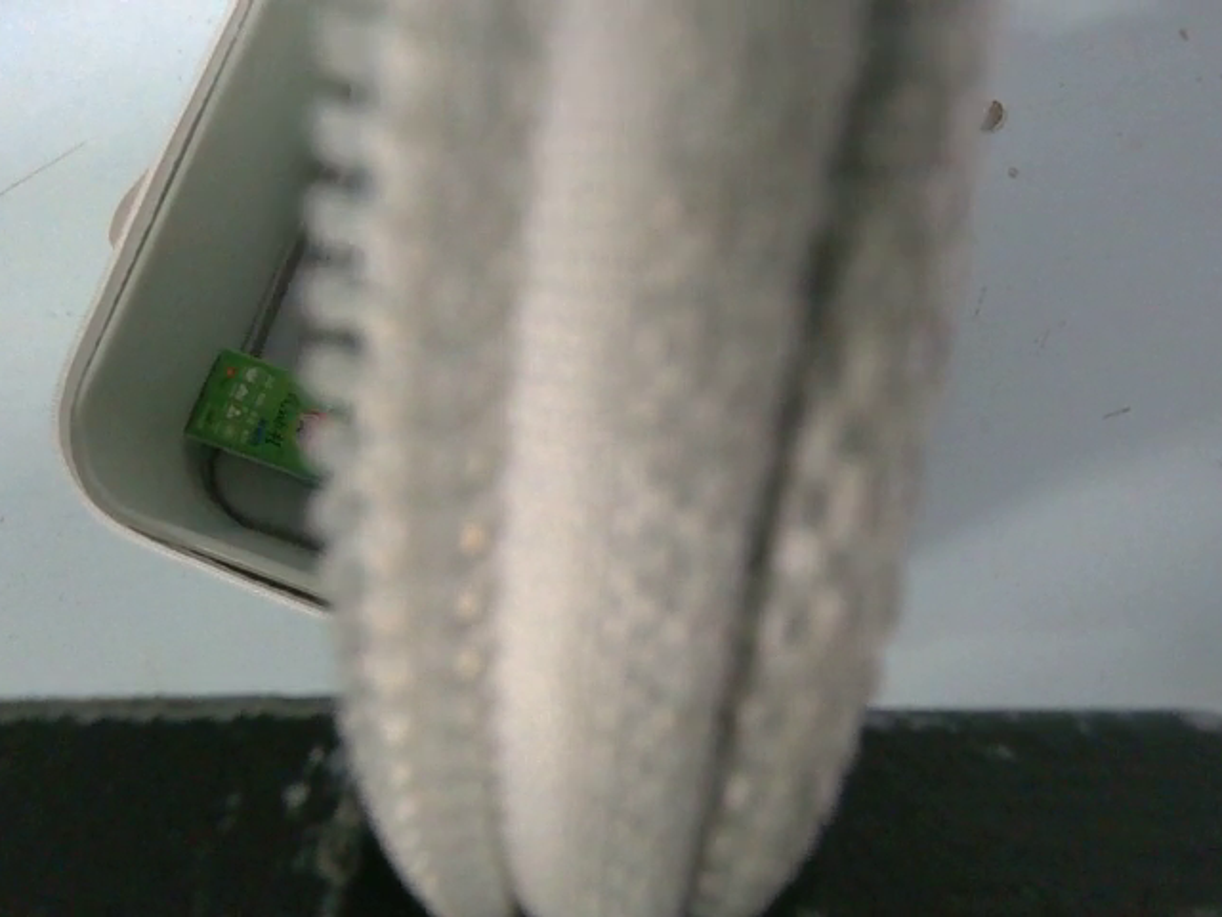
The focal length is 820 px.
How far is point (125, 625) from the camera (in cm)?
32.6
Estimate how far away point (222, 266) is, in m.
0.297
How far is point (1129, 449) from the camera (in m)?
0.313
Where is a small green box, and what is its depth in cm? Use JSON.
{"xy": [256, 419], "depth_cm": 30.3}
